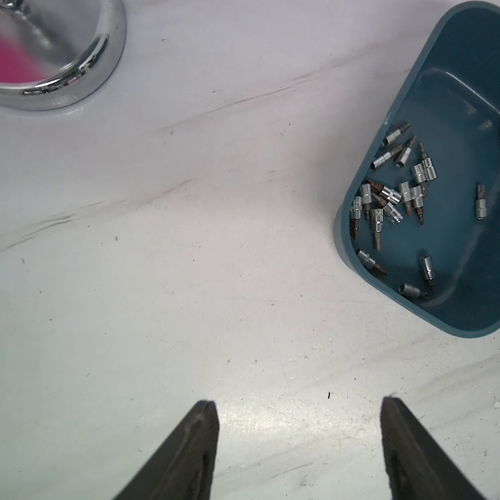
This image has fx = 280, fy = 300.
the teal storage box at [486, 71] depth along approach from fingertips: 26.5 cm.
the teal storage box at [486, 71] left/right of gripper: Right.
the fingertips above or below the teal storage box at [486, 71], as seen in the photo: Below.
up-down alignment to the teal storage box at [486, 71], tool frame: 11.1 cm up.
